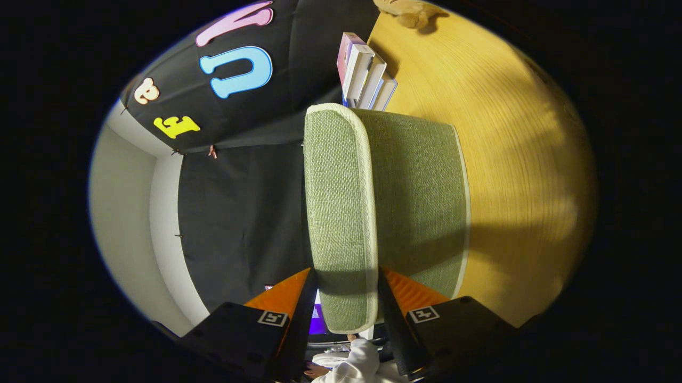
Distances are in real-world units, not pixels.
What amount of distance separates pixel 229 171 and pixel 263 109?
0.512 meters

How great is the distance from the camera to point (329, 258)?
12.0 centimetres

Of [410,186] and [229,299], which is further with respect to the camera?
[229,299]

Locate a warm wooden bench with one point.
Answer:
(511, 159)

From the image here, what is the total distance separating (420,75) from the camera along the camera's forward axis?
0.200 m

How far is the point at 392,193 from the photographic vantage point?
0.477ft

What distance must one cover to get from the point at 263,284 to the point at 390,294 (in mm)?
1171

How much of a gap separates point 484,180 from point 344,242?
0.546 ft

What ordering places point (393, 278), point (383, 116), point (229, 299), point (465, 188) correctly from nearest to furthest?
point (393, 278) < point (383, 116) < point (465, 188) < point (229, 299)

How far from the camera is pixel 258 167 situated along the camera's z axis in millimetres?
981

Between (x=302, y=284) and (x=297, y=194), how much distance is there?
94.5 centimetres

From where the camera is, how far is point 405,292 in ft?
0.293

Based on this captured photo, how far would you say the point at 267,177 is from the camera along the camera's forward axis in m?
0.987

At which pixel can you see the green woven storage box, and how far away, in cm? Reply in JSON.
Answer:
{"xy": [421, 191], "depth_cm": 15.2}

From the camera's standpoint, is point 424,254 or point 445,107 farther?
point 445,107

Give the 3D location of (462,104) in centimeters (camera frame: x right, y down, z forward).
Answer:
(14.2, -13.2, 14.8)

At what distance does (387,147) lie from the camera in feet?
0.471

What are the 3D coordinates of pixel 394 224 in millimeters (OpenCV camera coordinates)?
(41, 26, 146)

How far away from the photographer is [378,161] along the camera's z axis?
141 mm
